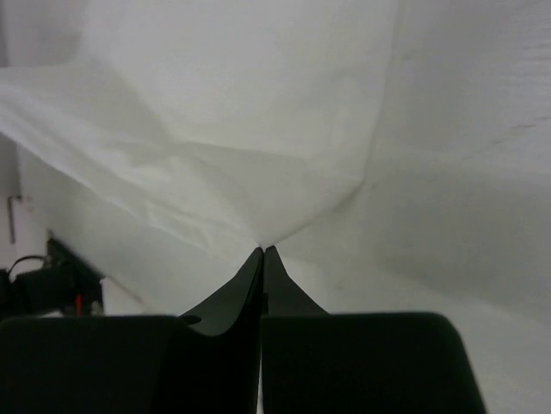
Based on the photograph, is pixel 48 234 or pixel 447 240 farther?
pixel 48 234

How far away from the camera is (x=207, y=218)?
252 mm

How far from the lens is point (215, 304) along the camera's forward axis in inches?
3.42

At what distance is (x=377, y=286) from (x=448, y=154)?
7.5 centimetres

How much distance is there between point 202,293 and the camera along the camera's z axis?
0.925ft

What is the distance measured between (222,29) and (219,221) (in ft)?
0.42

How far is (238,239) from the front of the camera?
0.779 feet

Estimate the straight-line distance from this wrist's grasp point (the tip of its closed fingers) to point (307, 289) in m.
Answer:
0.07

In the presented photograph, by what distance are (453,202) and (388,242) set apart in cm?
3.7

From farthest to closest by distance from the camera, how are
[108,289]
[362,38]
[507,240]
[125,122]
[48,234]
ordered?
1. [48,234]
2. [108,289]
3. [125,122]
4. [362,38]
5. [507,240]

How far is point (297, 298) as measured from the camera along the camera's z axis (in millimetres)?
89

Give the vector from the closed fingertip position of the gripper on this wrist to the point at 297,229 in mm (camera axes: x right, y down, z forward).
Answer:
(17, -7, 56)

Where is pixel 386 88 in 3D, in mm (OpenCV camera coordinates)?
(52, -57, 159)

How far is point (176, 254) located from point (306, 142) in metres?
0.17

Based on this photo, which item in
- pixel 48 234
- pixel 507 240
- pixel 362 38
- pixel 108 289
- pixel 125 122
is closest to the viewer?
pixel 507 240

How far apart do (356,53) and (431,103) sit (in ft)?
0.15

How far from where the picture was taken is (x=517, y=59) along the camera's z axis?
126 millimetres

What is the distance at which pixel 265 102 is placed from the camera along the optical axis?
0.21 metres

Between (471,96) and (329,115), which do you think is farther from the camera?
(329,115)

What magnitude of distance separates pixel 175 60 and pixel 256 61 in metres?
0.09

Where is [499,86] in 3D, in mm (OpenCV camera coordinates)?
(87, -48, 131)

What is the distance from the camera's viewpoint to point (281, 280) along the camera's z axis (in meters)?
0.10

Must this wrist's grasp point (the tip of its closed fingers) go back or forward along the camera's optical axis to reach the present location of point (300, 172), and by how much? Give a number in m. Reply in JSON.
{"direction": "forward", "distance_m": 0.046}

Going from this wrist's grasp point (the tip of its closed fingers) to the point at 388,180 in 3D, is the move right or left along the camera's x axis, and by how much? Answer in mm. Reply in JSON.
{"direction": "right", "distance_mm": 60}

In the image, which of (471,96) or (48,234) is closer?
(471,96)

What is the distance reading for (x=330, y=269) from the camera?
0.20 metres

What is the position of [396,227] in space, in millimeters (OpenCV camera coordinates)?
(59, 8, 167)
